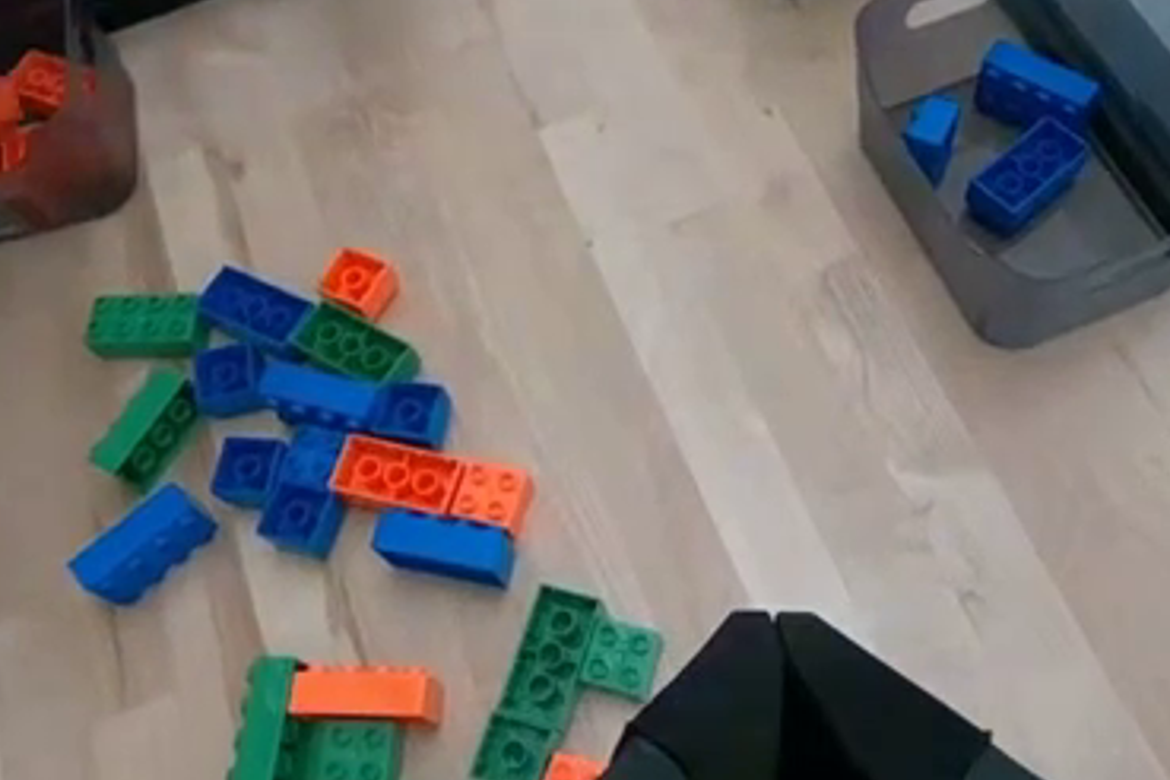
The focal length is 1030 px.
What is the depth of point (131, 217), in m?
0.631
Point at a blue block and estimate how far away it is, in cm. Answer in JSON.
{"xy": [166, 527], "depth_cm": 51.6}
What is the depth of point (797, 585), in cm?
51.2
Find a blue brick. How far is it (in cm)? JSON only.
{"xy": [252, 309], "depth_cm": 57.0}
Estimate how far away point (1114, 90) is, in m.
0.570
